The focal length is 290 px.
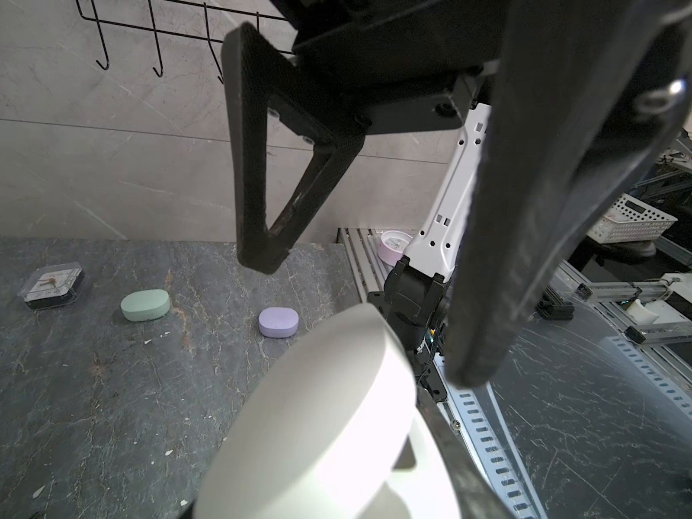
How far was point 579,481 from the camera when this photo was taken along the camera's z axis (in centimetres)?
36.2

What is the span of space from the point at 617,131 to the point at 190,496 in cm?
13.4

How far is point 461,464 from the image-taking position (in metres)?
0.066

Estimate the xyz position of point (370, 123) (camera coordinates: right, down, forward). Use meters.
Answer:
(0.011, -0.059, 0.131)

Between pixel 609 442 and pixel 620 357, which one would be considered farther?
pixel 620 357

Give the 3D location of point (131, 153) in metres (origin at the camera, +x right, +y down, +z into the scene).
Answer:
(-0.396, -0.183, 0.531)

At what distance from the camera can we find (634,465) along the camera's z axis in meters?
0.386

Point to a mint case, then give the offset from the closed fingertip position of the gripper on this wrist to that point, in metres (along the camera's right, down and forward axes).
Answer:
(145, 304), offset (-0.294, 0.014, 0.334)

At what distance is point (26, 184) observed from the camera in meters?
0.529

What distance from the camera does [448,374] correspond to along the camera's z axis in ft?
0.180

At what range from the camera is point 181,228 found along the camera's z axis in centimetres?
63.2

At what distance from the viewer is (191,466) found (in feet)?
0.249

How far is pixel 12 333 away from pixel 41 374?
0.091 metres

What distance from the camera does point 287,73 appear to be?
105 mm

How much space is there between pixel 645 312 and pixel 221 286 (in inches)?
34.18

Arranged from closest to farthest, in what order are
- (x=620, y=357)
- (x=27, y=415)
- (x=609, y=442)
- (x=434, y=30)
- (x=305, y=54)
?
(x=434, y=30) < (x=305, y=54) < (x=27, y=415) < (x=609, y=442) < (x=620, y=357)

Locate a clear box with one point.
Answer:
(52, 291)

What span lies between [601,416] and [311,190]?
0.554 metres

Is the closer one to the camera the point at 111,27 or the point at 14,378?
the point at 14,378
